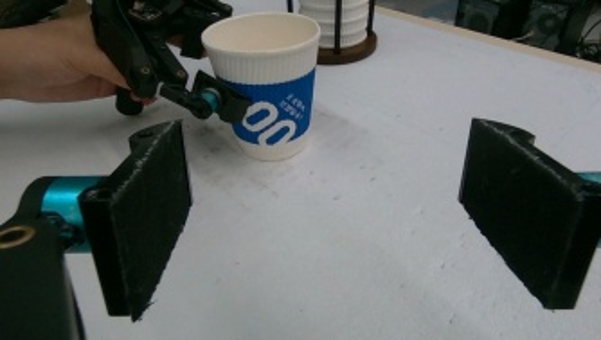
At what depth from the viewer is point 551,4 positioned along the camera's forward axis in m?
1.515

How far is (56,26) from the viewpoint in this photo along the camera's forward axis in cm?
26.9

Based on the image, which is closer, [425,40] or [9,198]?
[9,198]

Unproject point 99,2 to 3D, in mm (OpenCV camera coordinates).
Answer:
(-133, -111, 255)

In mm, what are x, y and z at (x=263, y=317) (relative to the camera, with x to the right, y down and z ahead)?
(-19, 76, 202)

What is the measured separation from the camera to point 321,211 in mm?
257

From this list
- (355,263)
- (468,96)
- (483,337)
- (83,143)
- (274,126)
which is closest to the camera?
(483,337)

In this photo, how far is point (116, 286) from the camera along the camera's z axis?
74 mm

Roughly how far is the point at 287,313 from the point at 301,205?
7.8cm

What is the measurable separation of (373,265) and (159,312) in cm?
11.9

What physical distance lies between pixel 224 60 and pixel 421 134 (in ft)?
0.555

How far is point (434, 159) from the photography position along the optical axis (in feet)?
0.967

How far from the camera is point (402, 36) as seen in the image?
478 millimetres

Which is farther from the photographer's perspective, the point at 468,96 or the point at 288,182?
the point at 468,96

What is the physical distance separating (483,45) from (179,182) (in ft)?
1.461

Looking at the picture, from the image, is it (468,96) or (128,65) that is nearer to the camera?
(128,65)

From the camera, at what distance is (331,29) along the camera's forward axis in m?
0.416

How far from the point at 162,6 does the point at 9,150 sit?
0.617 feet

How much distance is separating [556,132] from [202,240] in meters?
0.285

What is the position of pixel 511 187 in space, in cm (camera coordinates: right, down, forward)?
(4.8, 0.4, 9.0)

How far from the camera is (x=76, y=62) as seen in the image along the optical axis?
0.270 metres

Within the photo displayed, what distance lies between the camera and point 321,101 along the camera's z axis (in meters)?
0.367

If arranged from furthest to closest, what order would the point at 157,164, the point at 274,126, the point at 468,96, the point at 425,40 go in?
the point at 425,40 > the point at 468,96 > the point at 274,126 > the point at 157,164
